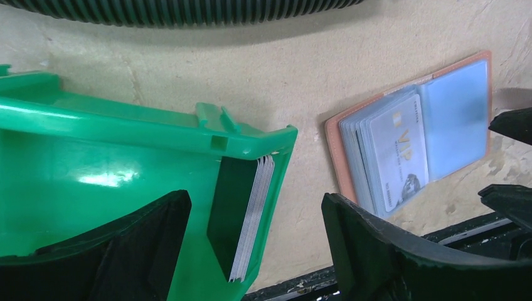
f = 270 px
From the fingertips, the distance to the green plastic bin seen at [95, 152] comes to four inches.
